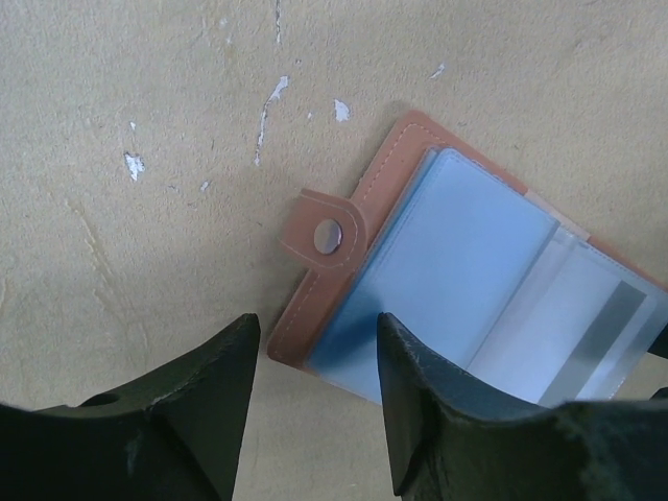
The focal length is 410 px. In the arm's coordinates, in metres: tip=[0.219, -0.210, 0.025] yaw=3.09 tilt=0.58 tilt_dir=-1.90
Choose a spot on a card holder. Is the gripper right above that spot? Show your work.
Card holder: pixel (483, 270)
Going straight down, the gripper lands at: (315, 317)
Error right in the picture ≈ 0.063 m
Error up in the picture ≈ 0.017 m
Picture right, in the arm's axes = (cos(yaw), sin(yaw)) = (cos(3.09), sin(3.09)) = (-0.999, 0.052)
Picture up, in the arm's axes = (-sin(yaw), cos(yaw)) = (-0.052, -0.999)
Move = error right × picture right + error up × picture up = 0.063 × (-0.999, 0.052) + 0.017 × (-0.052, -0.999) = (-0.064, -0.014) m
New position = tip + move = (0.219, -0.210) + (-0.064, -0.014) = (0.155, -0.224) m
Length of the move = √((-0.064)² + (-0.014)²) = 0.066 m
Lined up (within 0.02 m)? 0.066 ≥ 0.02, so no
